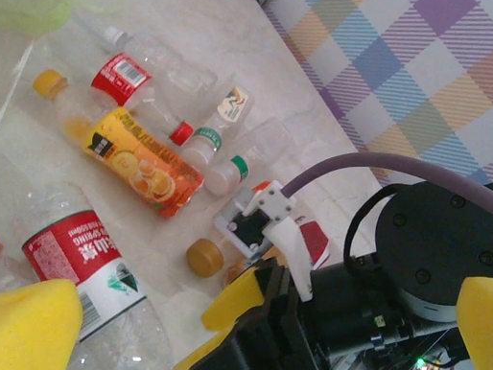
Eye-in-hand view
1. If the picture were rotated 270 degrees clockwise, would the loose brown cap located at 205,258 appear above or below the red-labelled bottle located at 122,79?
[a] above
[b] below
a
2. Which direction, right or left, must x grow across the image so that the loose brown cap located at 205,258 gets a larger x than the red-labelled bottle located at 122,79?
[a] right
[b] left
a
